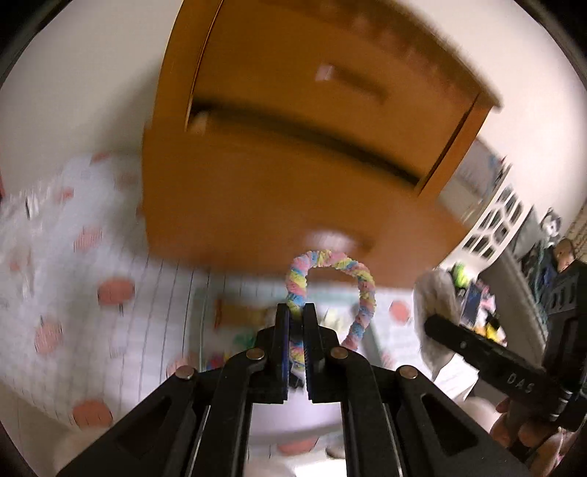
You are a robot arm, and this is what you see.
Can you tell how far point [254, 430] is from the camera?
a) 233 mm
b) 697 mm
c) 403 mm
a)

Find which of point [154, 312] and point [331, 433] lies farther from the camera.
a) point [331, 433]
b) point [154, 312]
b)

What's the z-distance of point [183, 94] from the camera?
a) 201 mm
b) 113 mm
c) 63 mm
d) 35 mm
a)

